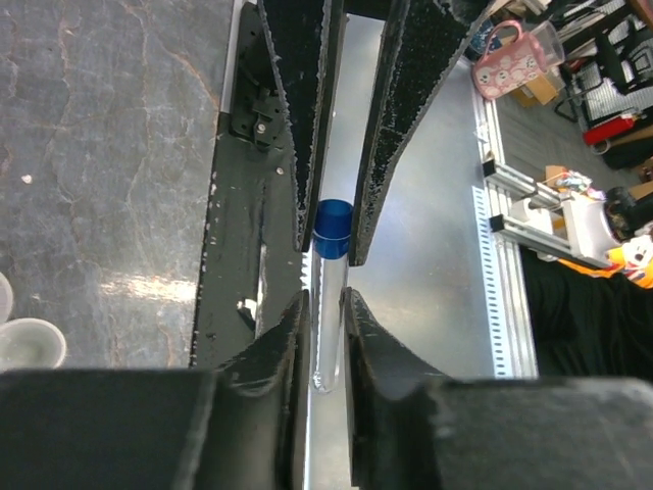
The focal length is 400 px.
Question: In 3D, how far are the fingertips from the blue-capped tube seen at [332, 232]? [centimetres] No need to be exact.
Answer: 4 cm from the fingertips.

